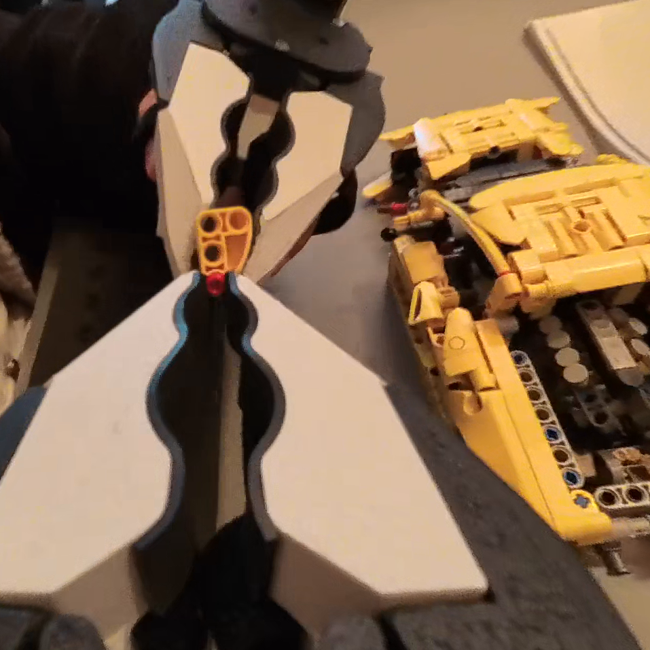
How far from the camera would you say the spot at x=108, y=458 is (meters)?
about 0.076 m
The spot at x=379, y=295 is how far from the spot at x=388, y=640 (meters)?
about 0.253 m
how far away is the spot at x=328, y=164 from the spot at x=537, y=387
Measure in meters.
about 0.114 m
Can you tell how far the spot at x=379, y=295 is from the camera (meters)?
about 0.309 m
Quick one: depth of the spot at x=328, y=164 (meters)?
about 0.190 m
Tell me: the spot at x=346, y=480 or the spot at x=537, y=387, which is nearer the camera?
the spot at x=346, y=480
